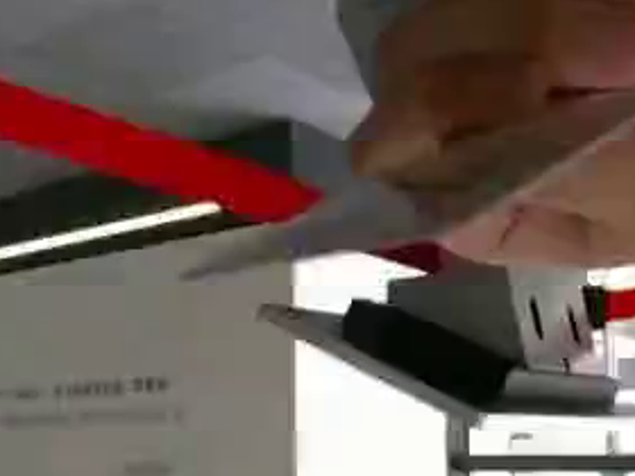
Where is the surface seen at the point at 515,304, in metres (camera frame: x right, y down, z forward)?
(0.209, 0.074, 1.057)

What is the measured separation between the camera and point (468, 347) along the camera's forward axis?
105.7cm

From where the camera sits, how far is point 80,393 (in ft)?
10.659

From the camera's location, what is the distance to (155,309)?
318.1cm

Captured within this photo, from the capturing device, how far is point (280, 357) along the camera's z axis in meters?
2.875

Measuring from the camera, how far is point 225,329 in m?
3.009

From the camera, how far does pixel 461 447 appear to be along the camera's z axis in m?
3.562

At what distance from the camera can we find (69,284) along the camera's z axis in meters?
3.429

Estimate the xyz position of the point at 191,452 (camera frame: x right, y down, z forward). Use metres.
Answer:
(-0.387, 0.659, 2.938)

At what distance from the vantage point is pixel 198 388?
2993mm

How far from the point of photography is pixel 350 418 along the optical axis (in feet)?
9.882
